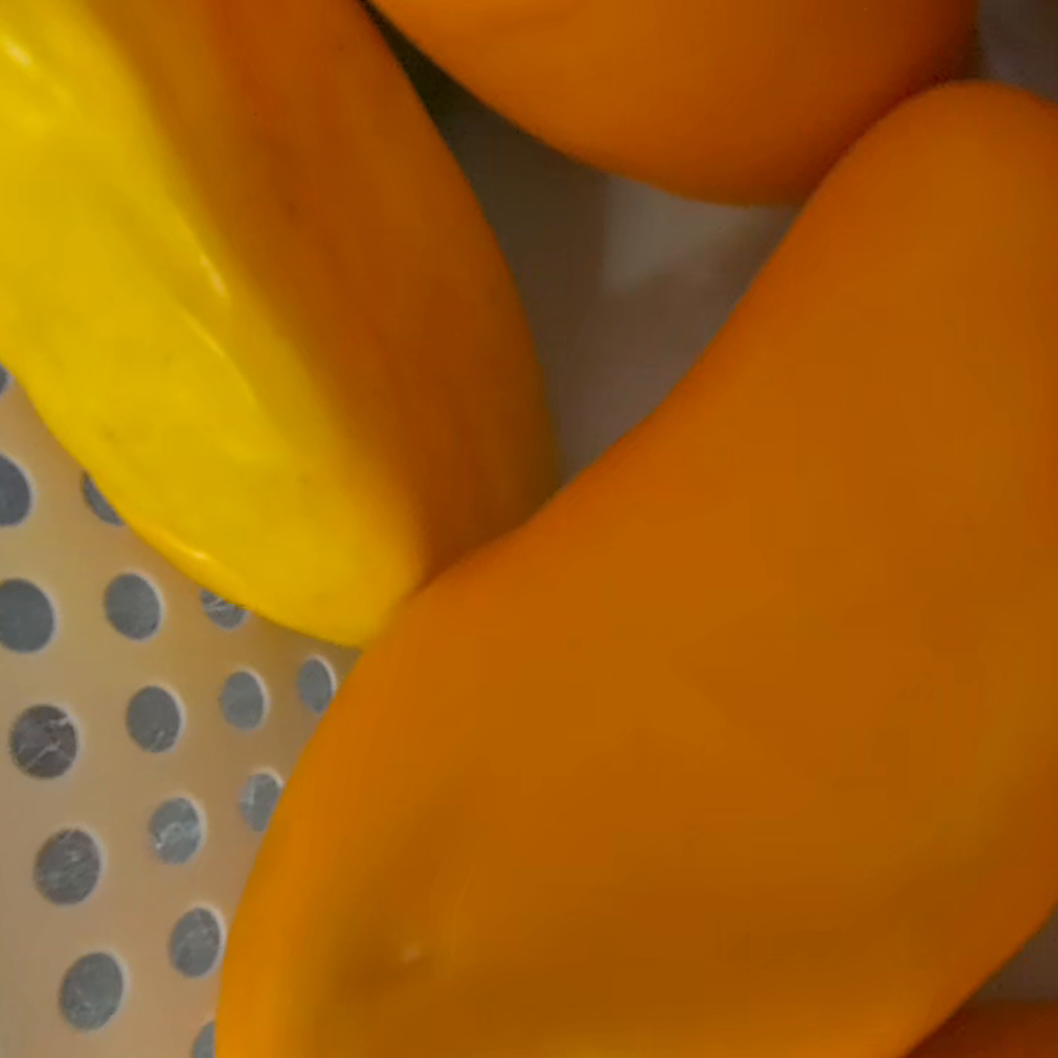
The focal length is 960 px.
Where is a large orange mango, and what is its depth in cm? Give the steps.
Location: (710, 776)
Endpoints: (529, 523), (990, 972)
Span in pixels = sqrt((990 - 529)**2 + (972 - 523)**2) = 644 px
Actual span ~ 6.8 cm
Distance = focal length * actual span / span in pixels = 960 * 6.8 / 644 = 10.1 cm
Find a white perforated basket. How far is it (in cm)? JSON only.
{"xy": [92, 717], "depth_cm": 12.1}
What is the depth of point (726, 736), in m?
0.095
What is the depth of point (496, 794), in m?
0.097
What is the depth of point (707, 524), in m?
0.097
